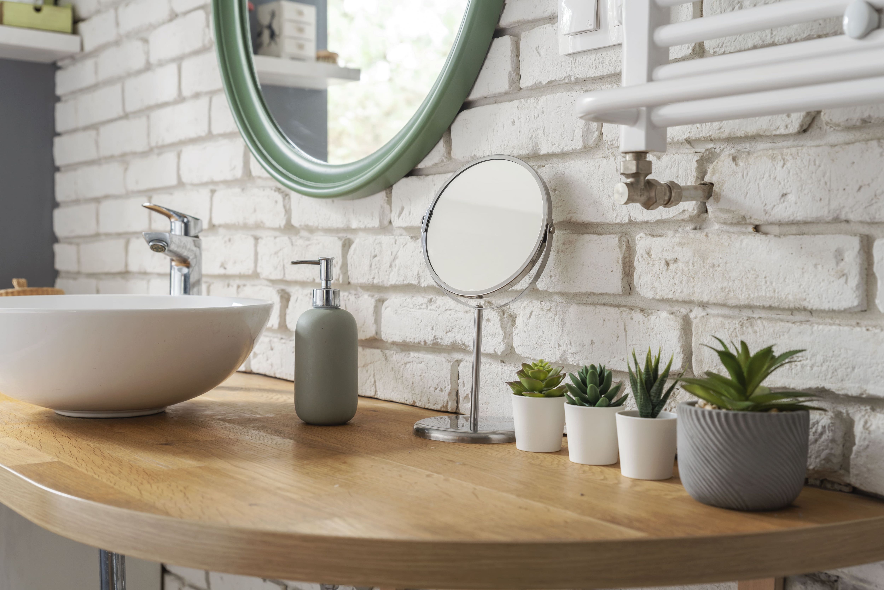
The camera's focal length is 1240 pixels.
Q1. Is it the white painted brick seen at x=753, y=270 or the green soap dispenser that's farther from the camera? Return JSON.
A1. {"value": "green soap dispenser"}

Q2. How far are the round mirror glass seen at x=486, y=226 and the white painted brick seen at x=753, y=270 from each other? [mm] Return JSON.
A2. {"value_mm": 317}

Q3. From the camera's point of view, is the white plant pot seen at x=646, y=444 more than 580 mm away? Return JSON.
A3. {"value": true}

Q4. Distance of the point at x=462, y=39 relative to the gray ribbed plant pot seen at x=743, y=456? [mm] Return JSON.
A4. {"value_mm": 626}

